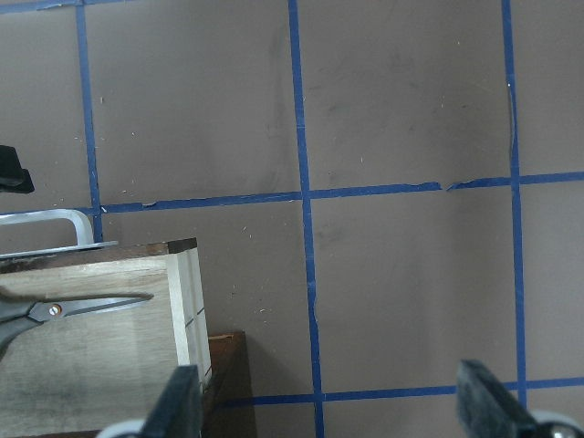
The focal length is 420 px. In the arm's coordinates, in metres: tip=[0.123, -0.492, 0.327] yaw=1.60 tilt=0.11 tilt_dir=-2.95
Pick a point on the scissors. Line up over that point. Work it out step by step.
Scissors: pixel (21, 317)
Going straight down, the gripper lands at: (312, 272)
Gap right in the picture ≈ -0.250 m
Gap up in the picture ≈ -0.019 m
Picture right, in the arm's axes = (cos(yaw), sin(yaw)) = (cos(1.60), sin(1.60)) = (-0.029, 1.000)
Picture up, in the arm's axes = (-sin(yaw), cos(yaw)) = (-1.000, -0.029)
Move = gap right · picture right + gap up · picture up = -0.250 · (-0.029, 1.000) + (-0.019) · (-1.000, -0.029) = (0.026, -0.249) m
Goal = tip + move = (0.123, -0.492) + (0.026, -0.249) = (0.149, -0.741) m
Length of the move = √(0.026² + (-0.249)²) = 0.250 m
Already lined up (within 0.02 m)? 0.250 ≥ 0.02, so no
